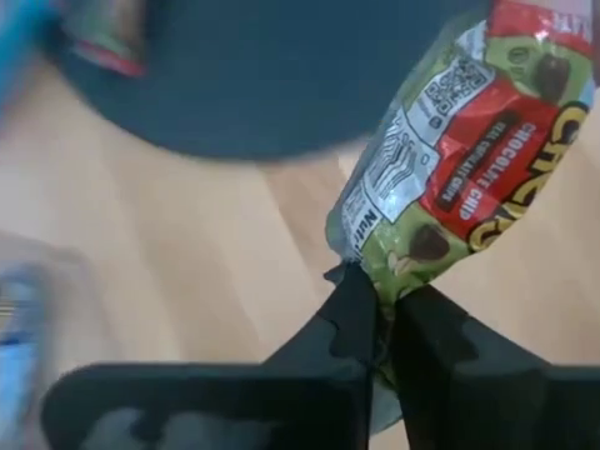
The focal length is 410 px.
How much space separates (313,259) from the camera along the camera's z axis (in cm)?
25.4

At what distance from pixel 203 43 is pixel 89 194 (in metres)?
0.132

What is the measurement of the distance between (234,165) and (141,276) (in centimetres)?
9.3

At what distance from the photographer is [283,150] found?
0.880 feet

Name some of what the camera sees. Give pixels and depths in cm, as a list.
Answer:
- green granola bar (476, 138): 7.6 cm

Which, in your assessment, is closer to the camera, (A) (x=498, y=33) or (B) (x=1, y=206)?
(A) (x=498, y=33)

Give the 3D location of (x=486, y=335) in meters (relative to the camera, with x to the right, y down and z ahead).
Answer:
(0.032, 0.019, 0.066)

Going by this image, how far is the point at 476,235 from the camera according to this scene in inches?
3.18

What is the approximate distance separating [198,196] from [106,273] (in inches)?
3.03

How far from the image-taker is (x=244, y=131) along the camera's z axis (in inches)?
10.84

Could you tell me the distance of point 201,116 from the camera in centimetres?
28.3

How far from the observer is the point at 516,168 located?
7.5cm

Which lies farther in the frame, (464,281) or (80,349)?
(80,349)

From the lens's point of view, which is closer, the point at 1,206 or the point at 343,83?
the point at 343,83

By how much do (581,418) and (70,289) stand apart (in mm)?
301

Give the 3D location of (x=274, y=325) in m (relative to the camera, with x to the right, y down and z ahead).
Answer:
(-0.015, 0.061, 0.250)

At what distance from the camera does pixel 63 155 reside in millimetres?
298

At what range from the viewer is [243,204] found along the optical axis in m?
0.269
